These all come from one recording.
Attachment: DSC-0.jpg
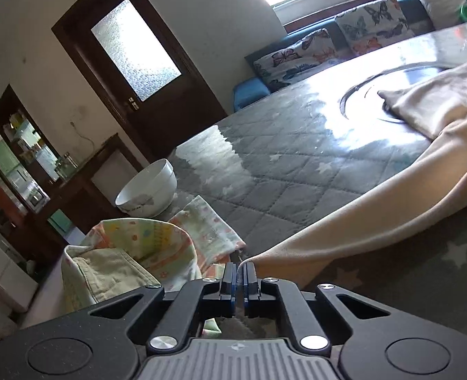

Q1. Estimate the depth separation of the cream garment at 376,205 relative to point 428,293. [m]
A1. Estimated 0.053 m.

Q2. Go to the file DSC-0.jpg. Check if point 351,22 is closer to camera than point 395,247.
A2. No

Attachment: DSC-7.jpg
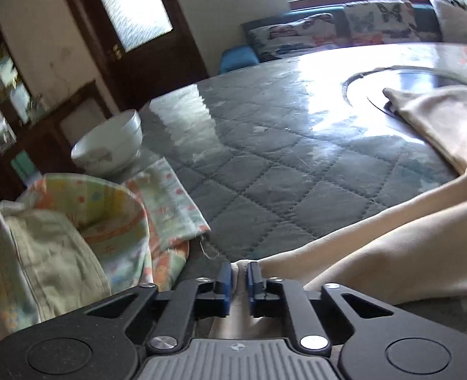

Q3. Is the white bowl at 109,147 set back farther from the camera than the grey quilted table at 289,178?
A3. Yes

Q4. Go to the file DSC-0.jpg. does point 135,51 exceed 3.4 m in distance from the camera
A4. No

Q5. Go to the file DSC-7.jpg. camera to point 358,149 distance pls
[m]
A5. The depth is 0.243 m.

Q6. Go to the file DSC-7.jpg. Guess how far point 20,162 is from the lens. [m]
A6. Maybe 2.784 m.

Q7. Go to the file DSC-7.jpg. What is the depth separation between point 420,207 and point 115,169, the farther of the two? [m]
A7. The gap is 0.207 m.

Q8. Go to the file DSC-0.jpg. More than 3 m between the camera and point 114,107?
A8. No

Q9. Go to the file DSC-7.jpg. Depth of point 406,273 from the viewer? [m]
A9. Estimated at 0.114 m.

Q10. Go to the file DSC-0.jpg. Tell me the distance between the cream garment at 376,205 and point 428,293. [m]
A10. My estimate is 0.080 m.

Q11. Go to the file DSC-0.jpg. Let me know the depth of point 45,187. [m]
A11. I'd estimate 2.514 m.

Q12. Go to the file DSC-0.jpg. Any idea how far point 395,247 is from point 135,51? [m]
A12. Roughly 2.549 m.

